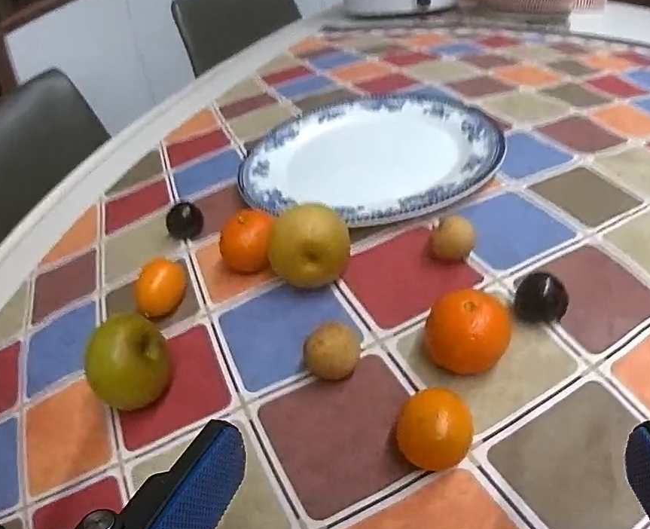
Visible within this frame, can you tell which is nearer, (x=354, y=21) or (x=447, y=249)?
(x=447, y=249)

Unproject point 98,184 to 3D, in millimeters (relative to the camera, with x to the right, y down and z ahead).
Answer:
(-257, -88, 471)

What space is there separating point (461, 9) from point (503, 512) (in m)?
0.954

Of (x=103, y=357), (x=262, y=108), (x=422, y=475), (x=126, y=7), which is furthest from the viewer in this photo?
(x=126, y=7)

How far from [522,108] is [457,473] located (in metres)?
0.372

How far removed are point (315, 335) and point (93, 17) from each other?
1159 mm

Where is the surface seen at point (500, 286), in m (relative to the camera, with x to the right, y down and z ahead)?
(0.096, 0.012, 0.243)

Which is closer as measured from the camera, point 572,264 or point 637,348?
point 637,348

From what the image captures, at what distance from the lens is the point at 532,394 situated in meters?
0.190

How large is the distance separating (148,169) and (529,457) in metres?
0.442

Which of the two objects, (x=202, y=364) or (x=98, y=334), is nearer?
(x=98, y=334)

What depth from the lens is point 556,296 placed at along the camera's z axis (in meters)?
0.205

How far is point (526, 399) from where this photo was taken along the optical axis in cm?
18.8

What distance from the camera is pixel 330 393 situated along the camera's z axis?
0.709 ft

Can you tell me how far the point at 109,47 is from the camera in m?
1.031

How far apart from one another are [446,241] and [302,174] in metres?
0.159

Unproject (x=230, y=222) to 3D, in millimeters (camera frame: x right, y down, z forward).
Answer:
(-60, -26, 290)

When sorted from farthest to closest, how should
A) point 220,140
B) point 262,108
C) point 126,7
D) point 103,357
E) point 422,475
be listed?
point 126,7 > point 262,108 > point 220,140 > point 103,357 > point 422,475

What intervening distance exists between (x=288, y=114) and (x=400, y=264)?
0.943ft

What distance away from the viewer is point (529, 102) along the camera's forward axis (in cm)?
42.5

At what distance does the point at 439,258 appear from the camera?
270 mm

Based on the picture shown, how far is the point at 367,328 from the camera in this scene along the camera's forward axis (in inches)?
9.53

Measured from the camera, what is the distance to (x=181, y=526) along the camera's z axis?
0.262 feet
